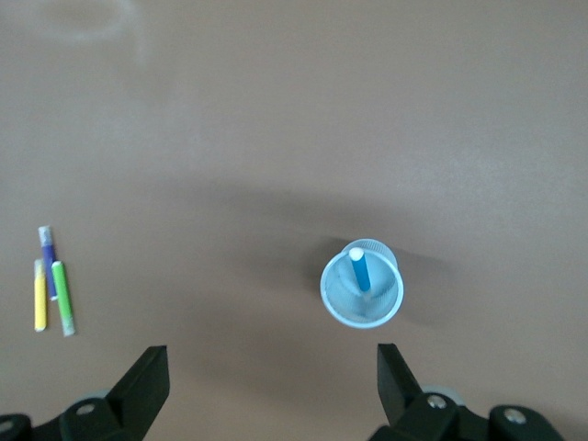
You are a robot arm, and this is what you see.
<question>I want to know how far point (x=356, y=356) is from the camera. Reply in plain English.</question>
<answer>Approximately 49.8 cm.</answer>
<question>Using depth, how far is the light blue cup at (x=361, y=283) from point (x=356, y=356)? Reply in plain English.</question>
<answer>It's about 12.2 cm.</answer>
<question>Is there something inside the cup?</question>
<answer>Yes, there is</answer>
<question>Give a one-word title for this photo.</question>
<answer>Markers</answer>
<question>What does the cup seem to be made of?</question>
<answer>Plastic</answer>
<question>Is the light blue cup at (x=361, y=283) at a shallower depth than point (x=260, y=171)? Reply YES or NO.</question>
<answer>YES</answer>
<question>Does point (x=338, y=173) or point (x=161, y=137) sit farther from the camera? Reply in plain English.</question>
<answer>Point (x=161, y=137) lies farther out.</answer>
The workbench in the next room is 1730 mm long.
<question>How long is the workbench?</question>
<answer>1730 mm</answer>
